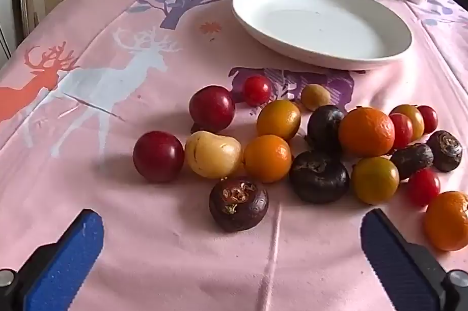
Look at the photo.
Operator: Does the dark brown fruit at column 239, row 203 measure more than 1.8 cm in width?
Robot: yes
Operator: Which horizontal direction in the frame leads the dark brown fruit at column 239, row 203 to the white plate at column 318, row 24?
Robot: right
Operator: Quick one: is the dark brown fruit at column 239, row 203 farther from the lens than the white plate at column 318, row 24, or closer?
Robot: closer
